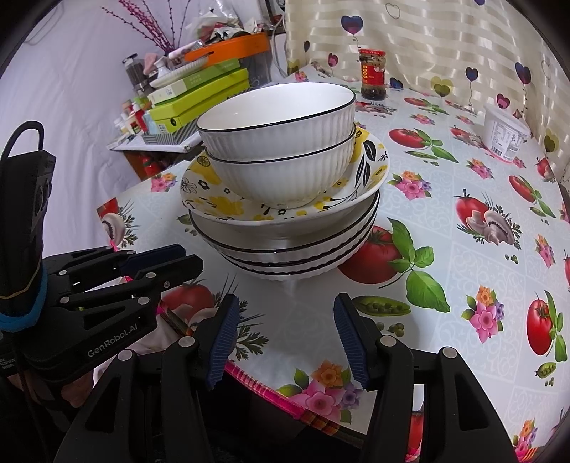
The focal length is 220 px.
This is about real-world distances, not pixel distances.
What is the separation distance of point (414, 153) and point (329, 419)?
0.354m

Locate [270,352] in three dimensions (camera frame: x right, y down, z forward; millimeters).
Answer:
(-11, 90, 161)

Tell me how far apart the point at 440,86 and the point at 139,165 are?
50.74 inches

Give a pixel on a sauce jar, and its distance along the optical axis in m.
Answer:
(372,75), 0.372 m

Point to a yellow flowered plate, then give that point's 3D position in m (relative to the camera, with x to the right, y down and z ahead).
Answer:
(203, 185), at (-0.074, -0.051, 0.185)

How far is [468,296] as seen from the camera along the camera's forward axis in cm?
14.9

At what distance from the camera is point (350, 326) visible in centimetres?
8.9

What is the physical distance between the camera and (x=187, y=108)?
1.398 feet

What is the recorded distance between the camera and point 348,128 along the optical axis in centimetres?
12.2

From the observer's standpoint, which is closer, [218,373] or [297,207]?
[218,373]

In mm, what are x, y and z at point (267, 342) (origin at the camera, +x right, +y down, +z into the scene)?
(-15, 83, 167)

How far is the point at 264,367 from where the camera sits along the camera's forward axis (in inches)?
6.01

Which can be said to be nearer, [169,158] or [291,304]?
[291,304]

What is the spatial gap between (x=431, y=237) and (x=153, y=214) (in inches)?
14.99

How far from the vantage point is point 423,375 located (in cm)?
6.0

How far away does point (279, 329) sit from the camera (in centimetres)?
17.3

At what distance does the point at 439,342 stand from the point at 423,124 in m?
0.410

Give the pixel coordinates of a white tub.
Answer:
(506, 134)

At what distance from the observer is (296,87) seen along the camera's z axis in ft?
0.548
